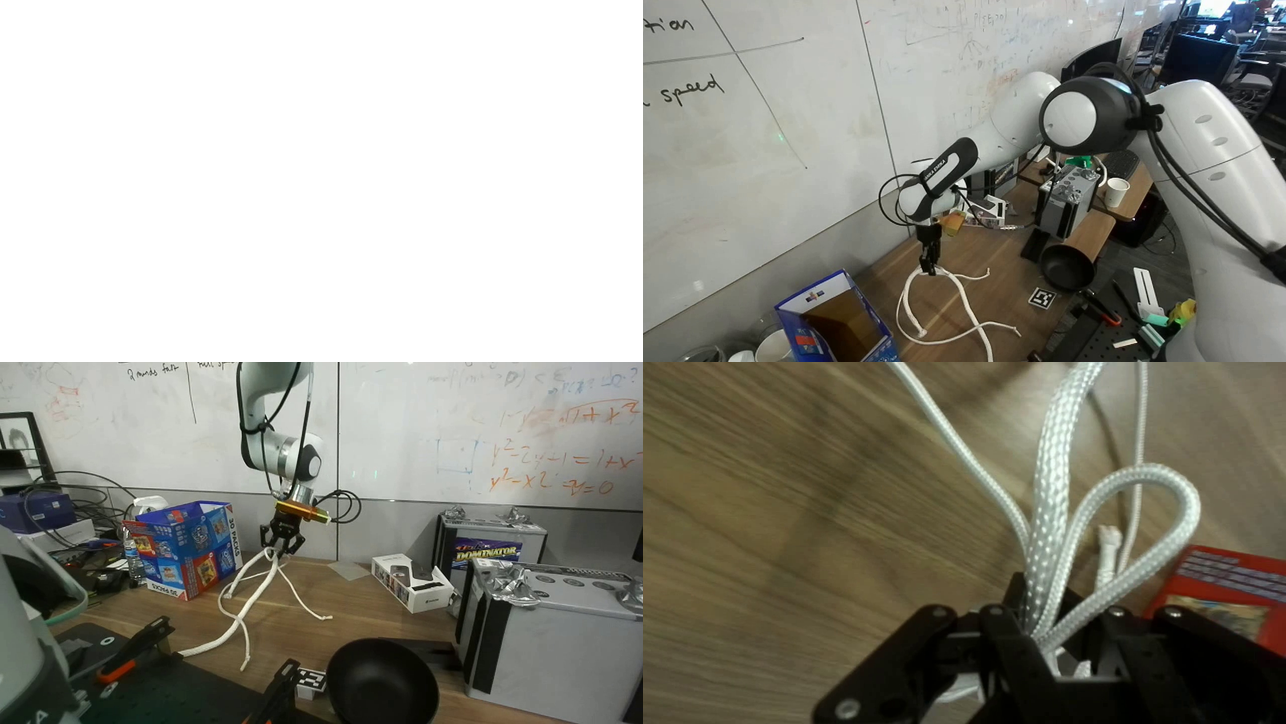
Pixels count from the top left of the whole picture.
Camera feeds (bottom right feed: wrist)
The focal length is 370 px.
How far is the spot at pixel (762, 589) from where the picture was taken, in cm?
about 22.1 centimetres
I want to know how far the spot at pixel (947, 681) is from the camera. I need it in cm.
about 11.9 centimetres
Given the spot at pixel (720, 592) and the spot at pixel (1033, 550), return the one farther from the camera.
the spot at pixel (720, 592)
Could you estimate how far the spot at pixel (733, 437) is from the camera, in cm?
about 19.8 centimetres
